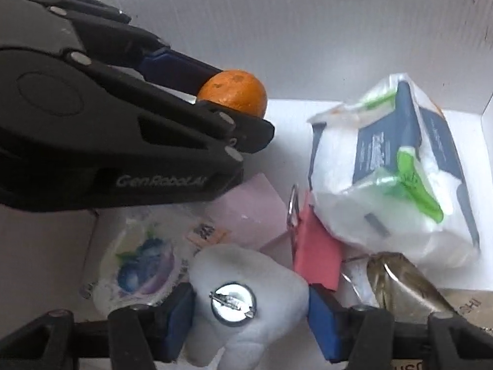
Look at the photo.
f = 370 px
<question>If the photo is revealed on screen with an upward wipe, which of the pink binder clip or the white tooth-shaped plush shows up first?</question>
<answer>the white tooth-shaped plush</answer>
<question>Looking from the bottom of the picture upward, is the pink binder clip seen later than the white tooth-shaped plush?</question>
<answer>yes</answer>
